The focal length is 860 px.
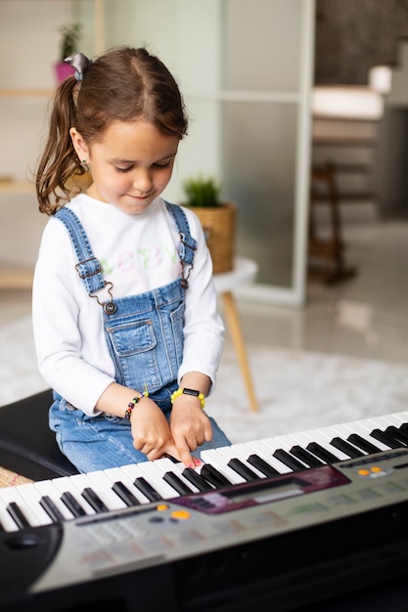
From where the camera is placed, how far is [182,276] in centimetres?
156

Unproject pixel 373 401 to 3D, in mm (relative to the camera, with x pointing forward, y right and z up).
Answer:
(3100, 607, -342)

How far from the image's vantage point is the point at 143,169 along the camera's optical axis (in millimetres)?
1293

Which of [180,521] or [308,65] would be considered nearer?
[180,521]

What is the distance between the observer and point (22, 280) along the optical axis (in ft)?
15.1

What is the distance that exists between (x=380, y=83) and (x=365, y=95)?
6.6 inches

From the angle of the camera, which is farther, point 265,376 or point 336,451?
point 265,376

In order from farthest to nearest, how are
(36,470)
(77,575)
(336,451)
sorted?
1. (36,470)
2. (336,451)
3. (77,575)

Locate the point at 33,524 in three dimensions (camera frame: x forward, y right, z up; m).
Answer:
(0.96, -0.19, -0.24)

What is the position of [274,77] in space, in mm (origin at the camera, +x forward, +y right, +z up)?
(4508, 367, 1192)

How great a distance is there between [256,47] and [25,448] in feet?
11.5

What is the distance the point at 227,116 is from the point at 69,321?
3467mm

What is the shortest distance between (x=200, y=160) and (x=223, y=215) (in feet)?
6.60

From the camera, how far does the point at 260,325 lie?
14.1 feet

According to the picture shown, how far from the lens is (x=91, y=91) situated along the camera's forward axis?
4.42 ft

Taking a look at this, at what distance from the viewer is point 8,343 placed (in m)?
3.80

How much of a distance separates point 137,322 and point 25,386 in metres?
1.88

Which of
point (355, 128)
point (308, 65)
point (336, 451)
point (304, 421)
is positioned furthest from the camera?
point (355, 128)

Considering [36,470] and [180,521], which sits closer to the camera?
[180,521]

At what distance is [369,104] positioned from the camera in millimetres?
7594

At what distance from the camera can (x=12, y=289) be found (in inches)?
194

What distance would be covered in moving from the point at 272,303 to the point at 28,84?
1828 mm

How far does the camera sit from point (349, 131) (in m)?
7.43
